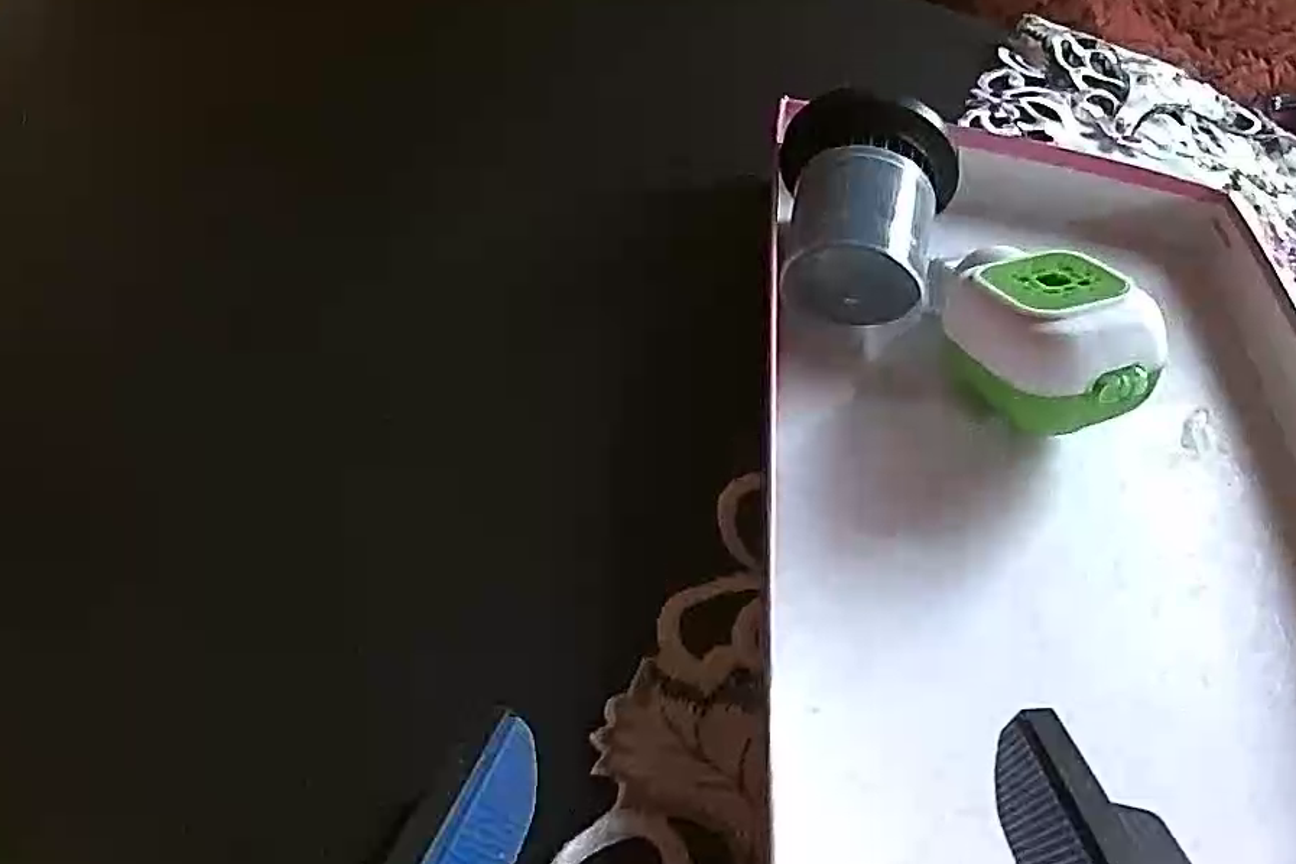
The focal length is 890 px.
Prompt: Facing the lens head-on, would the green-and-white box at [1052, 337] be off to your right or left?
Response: left

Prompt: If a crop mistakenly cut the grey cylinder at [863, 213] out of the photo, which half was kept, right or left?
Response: left

